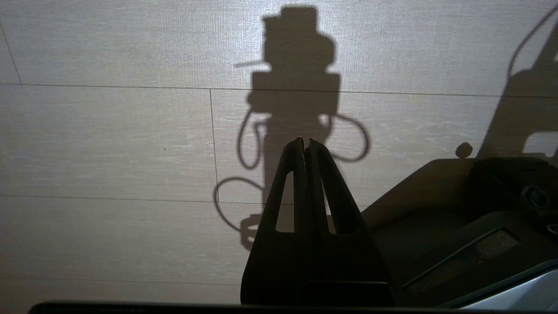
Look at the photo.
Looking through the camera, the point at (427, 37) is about fifteen inches away.
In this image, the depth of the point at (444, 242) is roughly thirteen inches.
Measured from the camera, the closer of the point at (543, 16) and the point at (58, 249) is the point at (543, 16).
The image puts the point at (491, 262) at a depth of ten inches.
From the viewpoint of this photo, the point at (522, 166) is fifteen inches away.
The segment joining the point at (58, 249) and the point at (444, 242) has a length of twenty-seven inches.
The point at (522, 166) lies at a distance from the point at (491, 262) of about eight inches.
